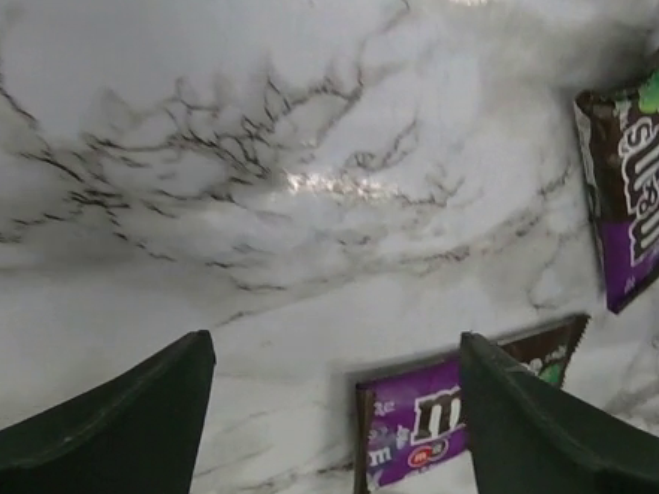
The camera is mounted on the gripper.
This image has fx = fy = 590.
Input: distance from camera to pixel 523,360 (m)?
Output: 0.256
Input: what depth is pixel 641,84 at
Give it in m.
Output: 0.198
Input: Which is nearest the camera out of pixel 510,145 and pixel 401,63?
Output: pixel 401,63
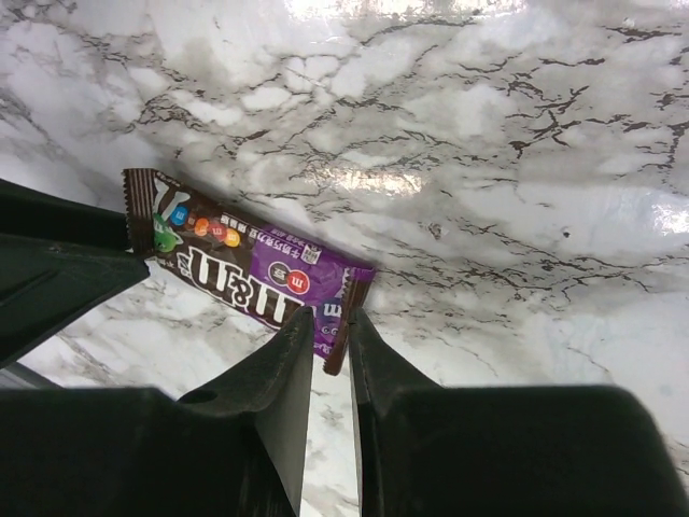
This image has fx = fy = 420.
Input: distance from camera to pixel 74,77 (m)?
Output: 0.217
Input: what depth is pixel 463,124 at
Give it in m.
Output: 0.141
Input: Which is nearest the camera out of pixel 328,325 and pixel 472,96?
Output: pixel 472,96
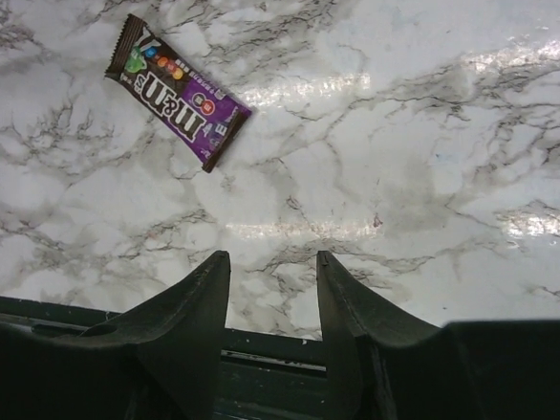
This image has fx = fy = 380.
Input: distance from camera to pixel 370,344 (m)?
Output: 0.060
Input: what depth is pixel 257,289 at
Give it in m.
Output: 0.340
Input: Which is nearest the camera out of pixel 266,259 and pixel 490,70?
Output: pixel 490,70
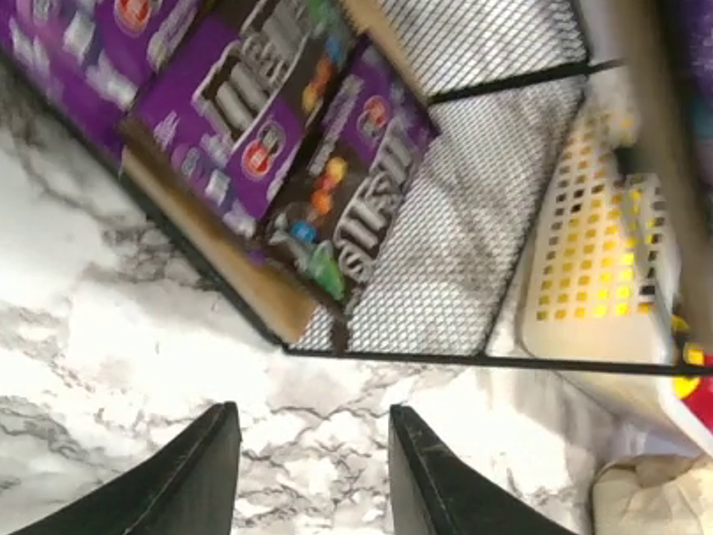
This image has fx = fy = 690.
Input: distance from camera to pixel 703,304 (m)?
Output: 0.171
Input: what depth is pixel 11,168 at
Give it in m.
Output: 0.205
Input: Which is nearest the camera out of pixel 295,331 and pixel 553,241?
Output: pixel 295,331
